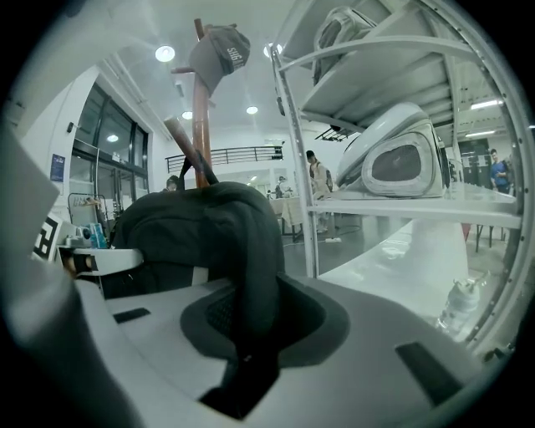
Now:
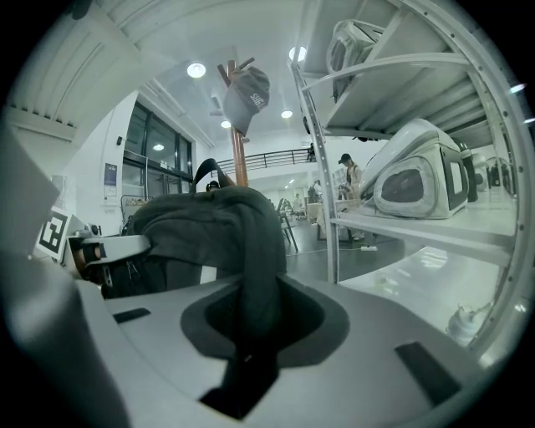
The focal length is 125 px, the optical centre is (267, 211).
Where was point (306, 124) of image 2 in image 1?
[280, 104]
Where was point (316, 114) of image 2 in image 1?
[292, 97]
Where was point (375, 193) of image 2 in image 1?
[364, 173]
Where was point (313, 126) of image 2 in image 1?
[288, 107]
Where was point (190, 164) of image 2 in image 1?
[145, 157]
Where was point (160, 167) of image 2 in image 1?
[112, 160]
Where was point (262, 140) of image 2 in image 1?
[224, 136]
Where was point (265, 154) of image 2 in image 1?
[227, 149]
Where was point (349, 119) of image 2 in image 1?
[326, 104]
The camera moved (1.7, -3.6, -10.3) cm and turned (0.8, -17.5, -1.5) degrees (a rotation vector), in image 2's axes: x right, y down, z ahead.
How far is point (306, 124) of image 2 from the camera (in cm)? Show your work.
Same point in image 1: (280, 104)
Lens distortion: too large to triangulate
Depth ~ 53.6 cm
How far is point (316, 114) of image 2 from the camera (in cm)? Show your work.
Same point in image 1: (292, 97)
Lens distortion: too large to triangulate
Depth ~ 49.2 cm
